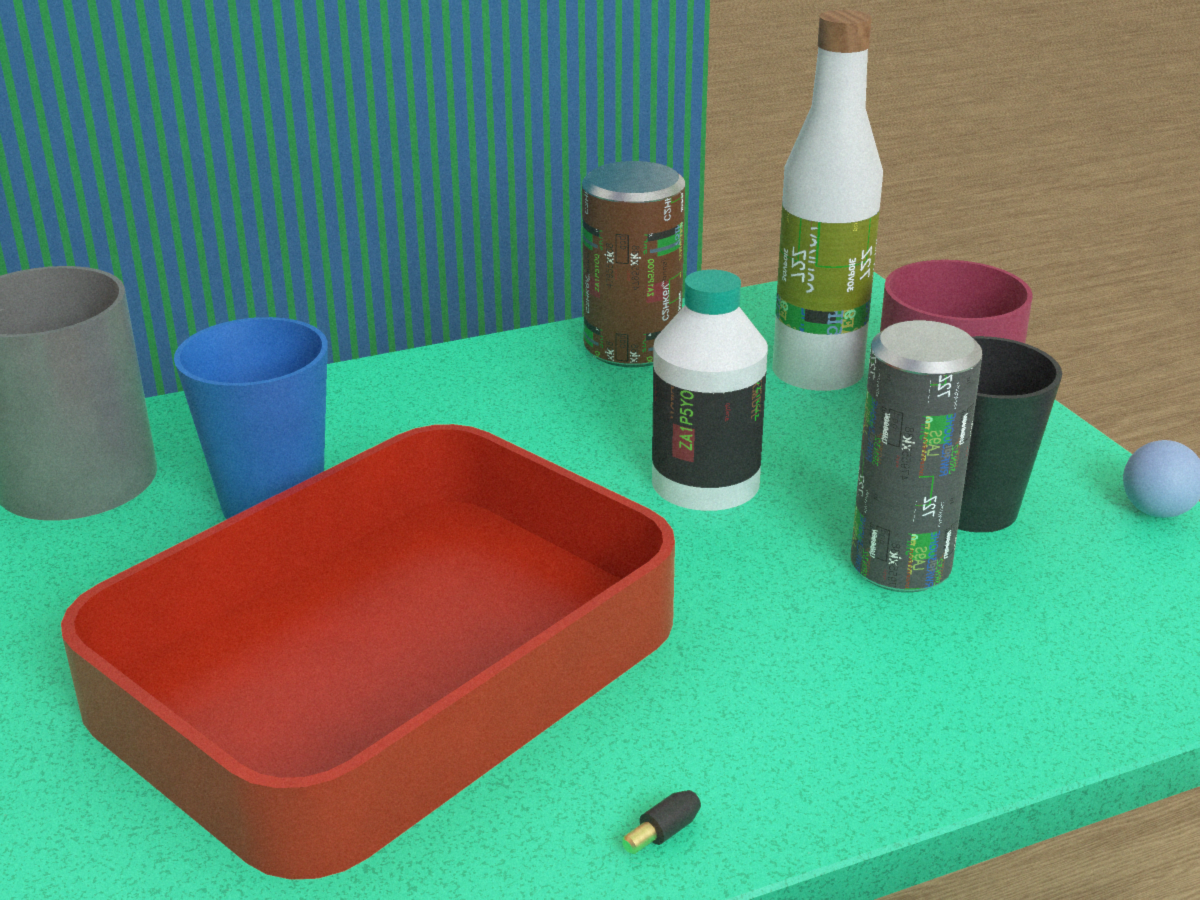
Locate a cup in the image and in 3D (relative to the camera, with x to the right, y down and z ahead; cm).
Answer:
[259, 417], at (-17.7, -1.7, 77.6)

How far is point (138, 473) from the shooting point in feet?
2.794

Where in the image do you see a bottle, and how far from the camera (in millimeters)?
[708, 398], 802 millimeters

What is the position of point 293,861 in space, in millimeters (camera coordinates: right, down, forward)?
(-123, 166, 600)

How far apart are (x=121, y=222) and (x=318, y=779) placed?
0.740m

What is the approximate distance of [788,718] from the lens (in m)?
0.687

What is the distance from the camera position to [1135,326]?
260.3cm

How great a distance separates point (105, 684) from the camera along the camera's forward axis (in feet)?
2.109

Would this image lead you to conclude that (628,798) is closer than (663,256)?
Yes

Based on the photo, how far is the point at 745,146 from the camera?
341.5 cm

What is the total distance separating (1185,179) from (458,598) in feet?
9.423

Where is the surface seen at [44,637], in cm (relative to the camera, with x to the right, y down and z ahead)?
(-27.7, 9.3, 74.2)

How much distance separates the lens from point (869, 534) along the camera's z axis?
761mm

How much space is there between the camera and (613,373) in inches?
38.61

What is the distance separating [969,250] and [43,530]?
2.349m

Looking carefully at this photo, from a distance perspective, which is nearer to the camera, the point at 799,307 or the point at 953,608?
the point at 953,608

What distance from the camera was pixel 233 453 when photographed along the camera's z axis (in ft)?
2.595

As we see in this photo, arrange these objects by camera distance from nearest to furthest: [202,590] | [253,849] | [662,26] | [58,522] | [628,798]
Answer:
[253,849], [628,798], [202,590], [58,522], [662,26]

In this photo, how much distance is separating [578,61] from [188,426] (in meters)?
0.536
